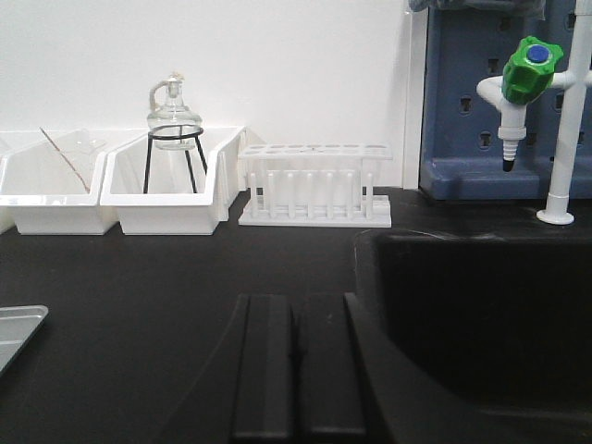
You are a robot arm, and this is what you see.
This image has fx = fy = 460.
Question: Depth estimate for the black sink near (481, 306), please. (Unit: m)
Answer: Approximately 0.622 metres.

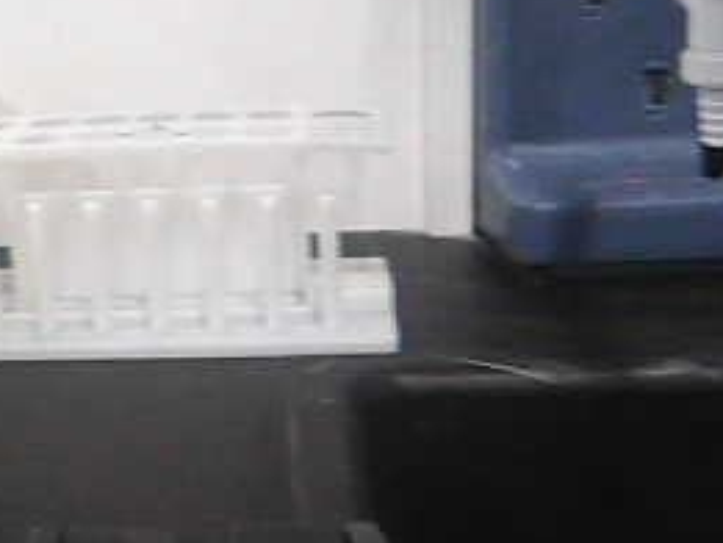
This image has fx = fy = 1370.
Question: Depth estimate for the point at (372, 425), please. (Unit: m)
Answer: Approximately 0.603 metres.

